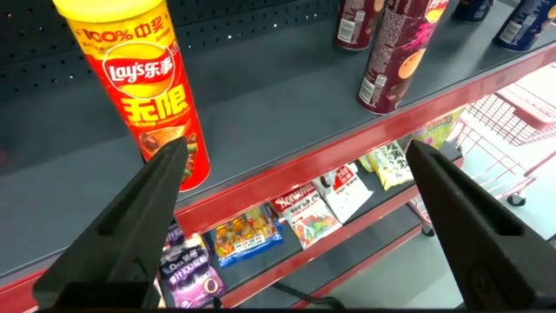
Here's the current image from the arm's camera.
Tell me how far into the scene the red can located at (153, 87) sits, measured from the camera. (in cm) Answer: Its depth is about 22.3 cm.
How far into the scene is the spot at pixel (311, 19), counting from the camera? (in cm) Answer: The depth is 58.9 cm.
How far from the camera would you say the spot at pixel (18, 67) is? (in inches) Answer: Looks like 15.9 in.
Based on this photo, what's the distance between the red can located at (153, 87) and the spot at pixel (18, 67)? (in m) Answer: Around 0.337 m, point to point.
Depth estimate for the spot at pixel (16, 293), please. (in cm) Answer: About 27.2 cm from the camera.
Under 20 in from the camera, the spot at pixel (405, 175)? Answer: no
